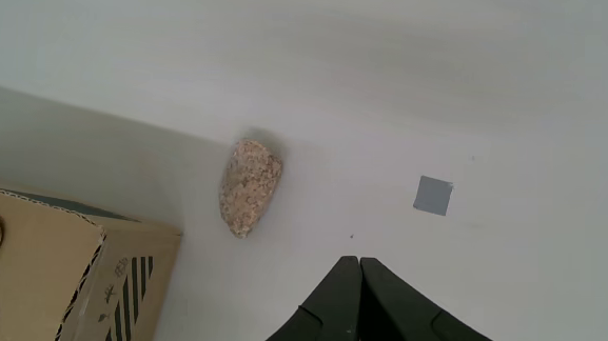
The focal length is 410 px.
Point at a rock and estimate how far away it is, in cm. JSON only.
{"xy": [253, 174], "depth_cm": 29.7}
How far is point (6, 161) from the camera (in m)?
0.33
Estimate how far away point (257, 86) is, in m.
0.32
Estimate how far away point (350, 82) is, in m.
0.32
